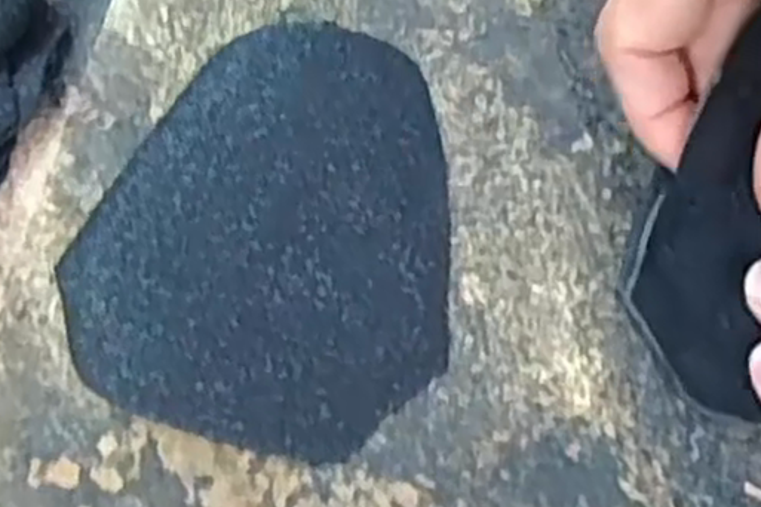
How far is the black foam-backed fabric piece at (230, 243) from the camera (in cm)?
25.1
